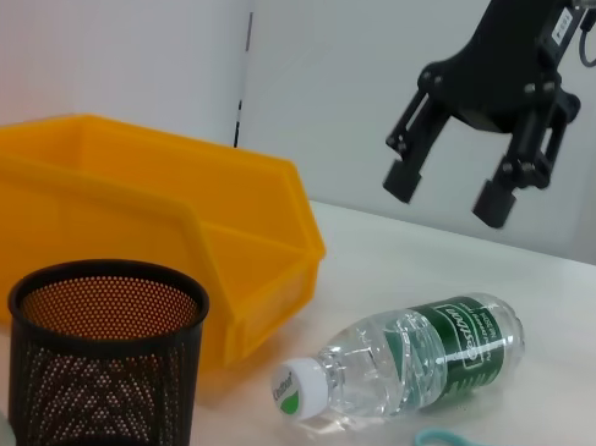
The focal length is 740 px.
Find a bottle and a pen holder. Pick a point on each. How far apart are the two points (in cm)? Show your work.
Bottle: at (410, 357), depth ≈ 43.1 cm
Pen holder: at (105, 365), depth ≈ 29.2 cm
Offset in the image plane ≈ 13.7 cm
Depth offset = 43.1 - 29.2 = 13.9 cm
Total distance = √(offset in the image plane² + depth offset²) = √(13.7² + 13.9²) = 19.5 cm
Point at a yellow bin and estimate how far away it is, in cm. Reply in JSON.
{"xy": [130, 219], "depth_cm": 42.7}
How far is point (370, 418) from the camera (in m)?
0.447
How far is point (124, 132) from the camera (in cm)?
57.5
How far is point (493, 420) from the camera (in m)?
0.465
